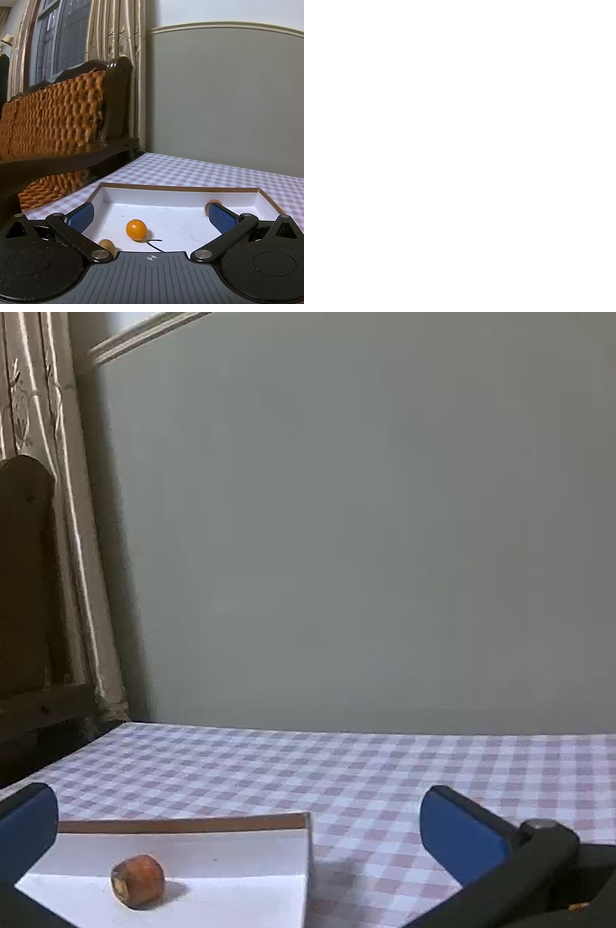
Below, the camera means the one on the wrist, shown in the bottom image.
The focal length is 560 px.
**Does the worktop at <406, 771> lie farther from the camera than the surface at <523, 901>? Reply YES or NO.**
YES

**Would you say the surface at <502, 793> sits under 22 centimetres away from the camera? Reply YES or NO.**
NO

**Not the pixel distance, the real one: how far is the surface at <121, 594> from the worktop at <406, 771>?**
Approx. 490 millimetres

